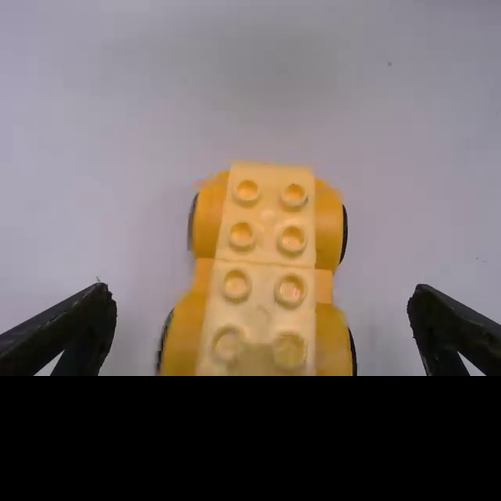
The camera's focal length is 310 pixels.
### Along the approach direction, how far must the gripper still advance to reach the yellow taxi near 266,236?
1.3 centimetres

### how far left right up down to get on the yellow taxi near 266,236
right: 0.3 centimetres, up: 1.6 centimetres

